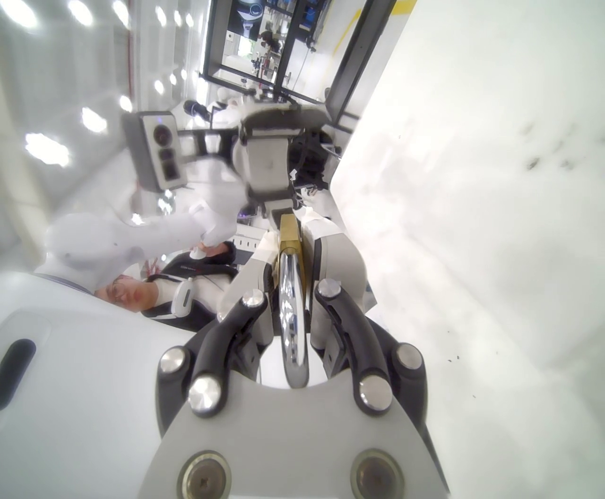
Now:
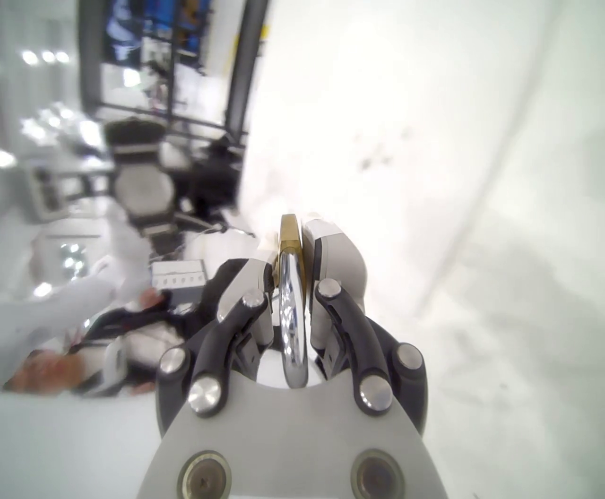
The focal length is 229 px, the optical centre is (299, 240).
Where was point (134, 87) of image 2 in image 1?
[245, 56]
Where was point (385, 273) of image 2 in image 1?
[522, 303]
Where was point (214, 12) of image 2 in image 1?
out of view
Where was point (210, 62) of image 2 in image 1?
[322, 37]
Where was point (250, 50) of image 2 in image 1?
[374, 28]
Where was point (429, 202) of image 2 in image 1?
out of view
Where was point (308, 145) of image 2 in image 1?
[444, 131]
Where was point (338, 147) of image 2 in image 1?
[491, 138]
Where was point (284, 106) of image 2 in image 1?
[419, 83]
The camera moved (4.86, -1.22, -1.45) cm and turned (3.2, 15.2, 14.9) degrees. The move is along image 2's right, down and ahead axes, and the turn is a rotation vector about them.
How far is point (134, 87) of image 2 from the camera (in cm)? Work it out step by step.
Match in image 1: (245, 56)
Lens distortion: too large to triangulate
Estimated depth ≈ 263.8 cm
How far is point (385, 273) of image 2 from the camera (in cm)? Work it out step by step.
Match in image 1: (522, 303)
Lens distortion: too large to triangulate
Estimated depth ≈ 21.7 cm
